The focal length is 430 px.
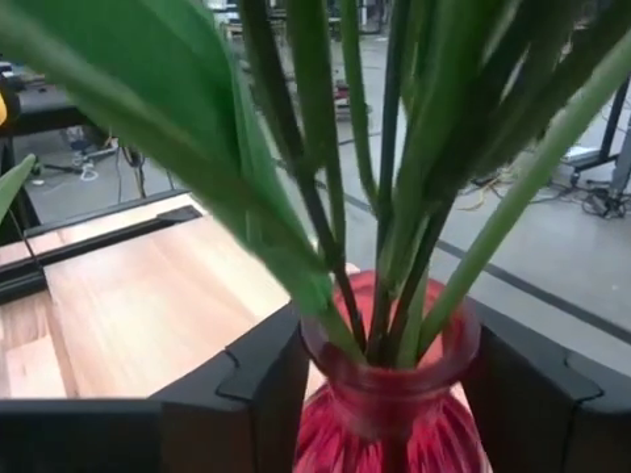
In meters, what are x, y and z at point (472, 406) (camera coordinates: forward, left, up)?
(0.090, -0.034, -0.037)

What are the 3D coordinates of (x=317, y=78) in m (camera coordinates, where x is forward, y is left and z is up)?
(0.059, 0.000, 0.022)

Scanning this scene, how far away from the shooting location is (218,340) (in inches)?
10.65

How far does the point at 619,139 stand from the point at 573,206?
2.555ft

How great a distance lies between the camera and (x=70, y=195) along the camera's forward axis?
289.5 centimetres

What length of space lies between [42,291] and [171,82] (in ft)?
2.098

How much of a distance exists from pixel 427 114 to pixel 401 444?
69mm

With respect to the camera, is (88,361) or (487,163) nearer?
(487,163)

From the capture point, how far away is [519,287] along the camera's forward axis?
1.844 metres

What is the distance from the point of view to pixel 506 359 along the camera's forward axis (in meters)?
0.075

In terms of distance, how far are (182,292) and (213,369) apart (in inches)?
10.31

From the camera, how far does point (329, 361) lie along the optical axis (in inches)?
3.29

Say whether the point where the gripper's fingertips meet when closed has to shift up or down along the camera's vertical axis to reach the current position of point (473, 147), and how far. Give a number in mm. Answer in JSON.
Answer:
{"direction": "up", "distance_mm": 32}

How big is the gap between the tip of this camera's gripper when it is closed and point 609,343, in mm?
1815

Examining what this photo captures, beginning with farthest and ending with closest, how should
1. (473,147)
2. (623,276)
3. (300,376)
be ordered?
1. (623,276)
2. (300,376)
3. (473,147)

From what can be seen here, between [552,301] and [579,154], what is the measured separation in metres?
1.545

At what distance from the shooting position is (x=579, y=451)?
0.056 m

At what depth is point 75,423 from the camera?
37 millimetres

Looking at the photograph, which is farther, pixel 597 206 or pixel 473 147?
pixel 597 206

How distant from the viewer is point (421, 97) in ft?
0.197

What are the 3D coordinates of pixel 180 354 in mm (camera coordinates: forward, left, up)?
(263, 81, -71)

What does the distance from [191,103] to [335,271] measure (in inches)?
1.43

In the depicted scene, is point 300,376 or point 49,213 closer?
point 300,376

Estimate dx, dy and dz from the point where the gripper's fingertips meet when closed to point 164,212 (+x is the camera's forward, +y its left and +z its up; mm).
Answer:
(628, 270, 60)

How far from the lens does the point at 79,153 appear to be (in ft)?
11.711

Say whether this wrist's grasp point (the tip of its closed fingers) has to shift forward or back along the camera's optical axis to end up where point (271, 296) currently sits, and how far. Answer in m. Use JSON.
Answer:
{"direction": "forward", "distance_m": 0.197}

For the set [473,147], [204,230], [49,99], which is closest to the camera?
[473,147]
